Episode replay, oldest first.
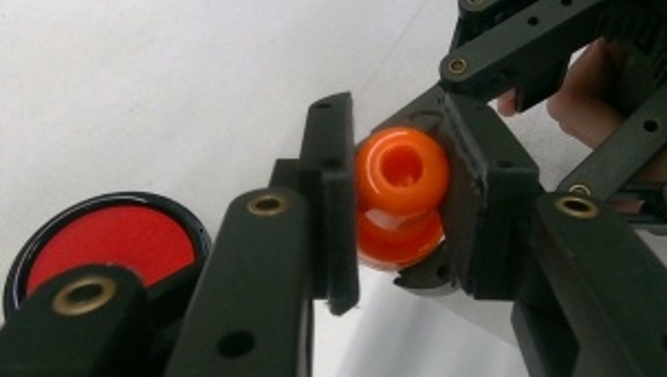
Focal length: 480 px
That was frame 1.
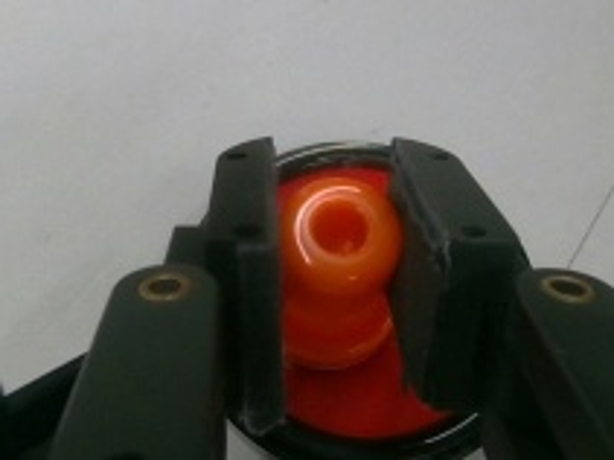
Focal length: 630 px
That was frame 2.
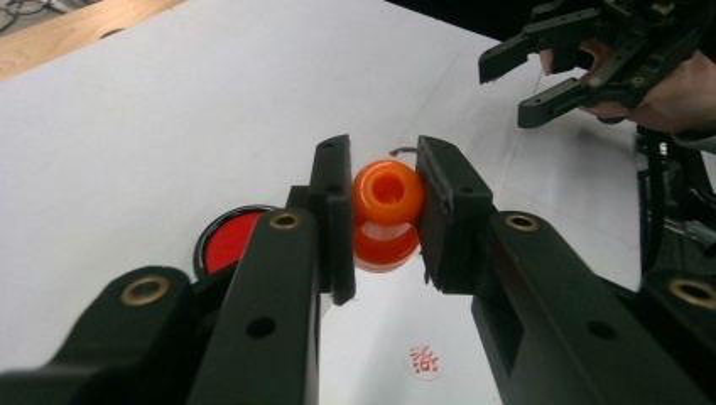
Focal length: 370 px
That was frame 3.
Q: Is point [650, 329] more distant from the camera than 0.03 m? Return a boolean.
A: True
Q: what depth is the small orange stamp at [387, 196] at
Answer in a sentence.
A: The z-distance from the camera to the small orange stamp at [387, 196] is 0.106 m.
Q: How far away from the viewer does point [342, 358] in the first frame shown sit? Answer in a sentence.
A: From the lens, point [342, 358] in the first frame shown is about 0.179 m away.
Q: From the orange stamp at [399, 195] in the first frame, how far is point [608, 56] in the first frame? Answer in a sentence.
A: From the orange stamp at [399, 195] in the first frame to point [608, 56] in the first frame it is 0.122 m.
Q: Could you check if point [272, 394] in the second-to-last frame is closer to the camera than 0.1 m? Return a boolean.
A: True
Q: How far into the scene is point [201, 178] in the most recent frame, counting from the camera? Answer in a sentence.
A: The camera sees point [201, 178] in the most recent frame at a depth of 0.258 m.
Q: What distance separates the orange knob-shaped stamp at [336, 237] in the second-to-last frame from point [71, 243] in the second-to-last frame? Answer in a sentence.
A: The 3D distance between the orange knob-shaped stamp at [336, 237] in the second-to-last frame and point [71, 243] in the second-to-last frame comes to 0.063 m.
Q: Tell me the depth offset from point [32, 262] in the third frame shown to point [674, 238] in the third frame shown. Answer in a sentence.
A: Seen from the camera, point [674, 238] in the third frame shown lies further off than point [32, 262] in the third frame shown by about 1.053 m.
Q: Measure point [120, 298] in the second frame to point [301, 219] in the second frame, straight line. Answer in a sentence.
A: Point [120, 298] in the second frame and point [301, 219] in the second frame are 0.037 m apart.
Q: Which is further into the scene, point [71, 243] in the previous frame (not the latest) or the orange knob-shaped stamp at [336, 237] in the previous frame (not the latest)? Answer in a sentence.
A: Of point [71, 243] in the previous frame (not the latest) and the orange knob-shaped stamp at [336, 237] in the previous frame (not the latest), the camera is farther from point [71, 243] in the previous frame (not the latest).
